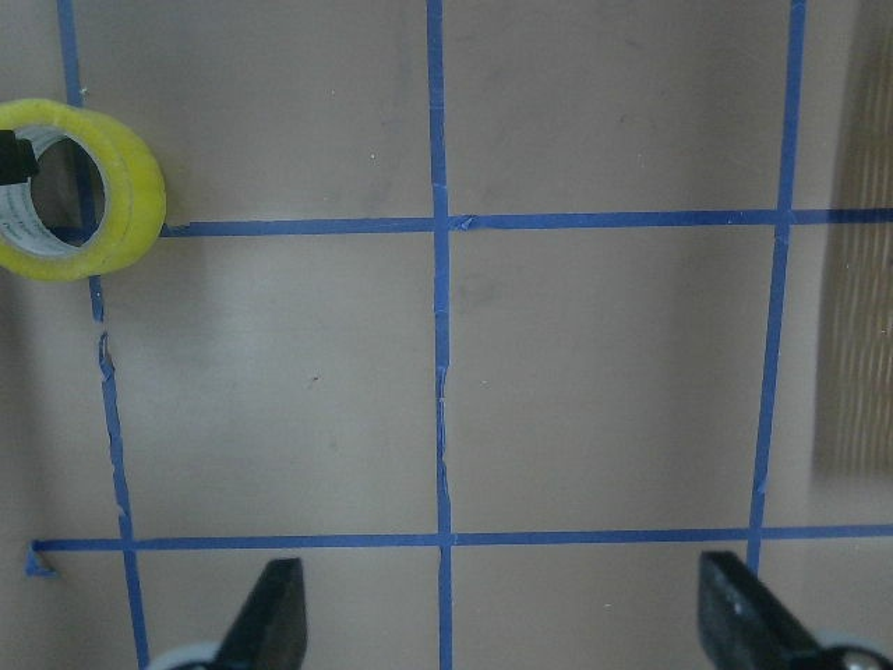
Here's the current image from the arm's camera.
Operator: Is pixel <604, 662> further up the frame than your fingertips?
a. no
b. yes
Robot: a
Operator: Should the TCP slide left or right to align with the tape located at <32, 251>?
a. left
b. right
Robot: a
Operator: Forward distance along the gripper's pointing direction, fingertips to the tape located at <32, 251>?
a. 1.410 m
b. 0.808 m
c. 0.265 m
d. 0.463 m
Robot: c
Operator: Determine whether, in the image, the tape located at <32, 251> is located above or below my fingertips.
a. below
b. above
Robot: b
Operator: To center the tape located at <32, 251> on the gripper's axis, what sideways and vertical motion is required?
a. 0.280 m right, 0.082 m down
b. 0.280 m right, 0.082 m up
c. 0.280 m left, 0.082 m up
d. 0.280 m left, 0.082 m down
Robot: c
